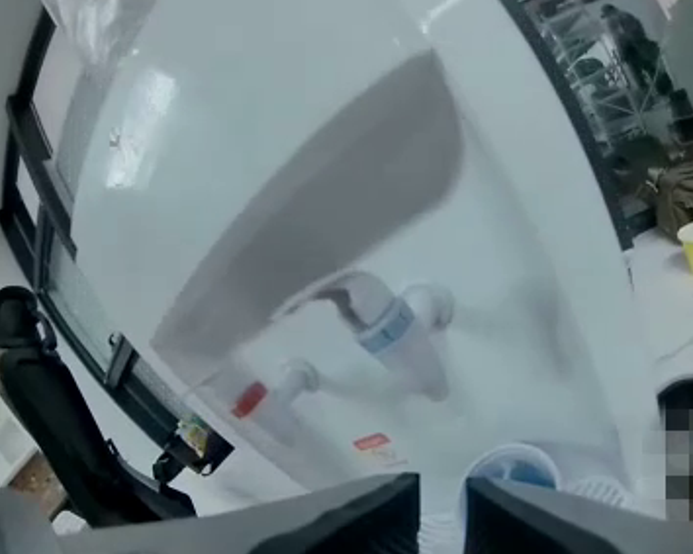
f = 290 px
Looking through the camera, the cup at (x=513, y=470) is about 154 millimetres away.
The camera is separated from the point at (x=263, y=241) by 154 millimetres.
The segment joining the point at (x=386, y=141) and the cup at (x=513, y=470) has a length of 215 millimetres.
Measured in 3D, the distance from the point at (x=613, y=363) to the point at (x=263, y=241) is 180 millimetres.
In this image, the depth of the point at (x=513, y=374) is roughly 146 millimetres.
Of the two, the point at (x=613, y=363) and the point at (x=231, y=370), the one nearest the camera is the point at (x=613, y=363).
